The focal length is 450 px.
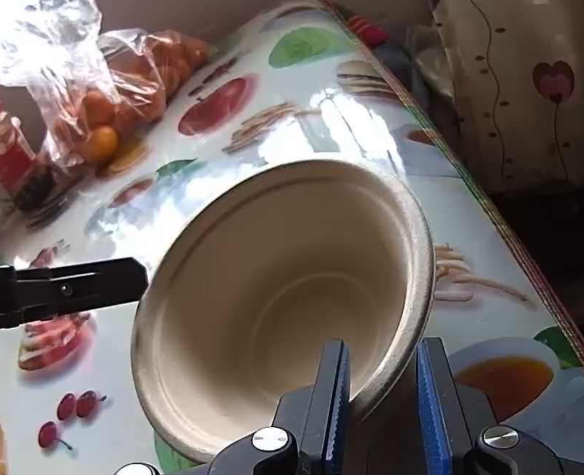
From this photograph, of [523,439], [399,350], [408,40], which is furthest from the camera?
[408,40]

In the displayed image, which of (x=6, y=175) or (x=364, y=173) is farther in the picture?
(x=6, y=175)

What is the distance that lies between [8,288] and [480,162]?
1.420ft

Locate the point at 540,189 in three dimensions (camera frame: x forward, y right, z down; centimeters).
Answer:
(40.7, 25.5, -5.0)

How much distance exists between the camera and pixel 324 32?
16.76 inches

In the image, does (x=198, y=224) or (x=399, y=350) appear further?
(x=198, y=224)

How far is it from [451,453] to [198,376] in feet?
0.426

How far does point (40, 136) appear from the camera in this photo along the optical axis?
21.75 inches

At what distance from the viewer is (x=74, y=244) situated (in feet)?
1.221

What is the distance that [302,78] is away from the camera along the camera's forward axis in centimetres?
36.3

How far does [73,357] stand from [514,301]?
272 mm

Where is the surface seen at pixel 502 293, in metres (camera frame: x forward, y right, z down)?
(0.170, 0.087, 0.024)

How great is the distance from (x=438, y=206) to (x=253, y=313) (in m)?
0.105

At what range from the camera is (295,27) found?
45.8cm

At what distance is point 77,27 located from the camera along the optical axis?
0.466 metres

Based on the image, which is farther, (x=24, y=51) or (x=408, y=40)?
(x=408, y=40)

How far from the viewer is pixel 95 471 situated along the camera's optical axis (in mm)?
206

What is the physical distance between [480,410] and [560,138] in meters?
0.380

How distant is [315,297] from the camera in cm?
20.0

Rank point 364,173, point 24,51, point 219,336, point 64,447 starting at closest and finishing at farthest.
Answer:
point 364,173
point 219,336
point 64,447
point 24,51

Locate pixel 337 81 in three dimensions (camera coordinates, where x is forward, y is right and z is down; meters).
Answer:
(0.336, 0.033, -0.123)

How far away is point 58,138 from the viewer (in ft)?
1.523

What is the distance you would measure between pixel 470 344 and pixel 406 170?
0.114 m
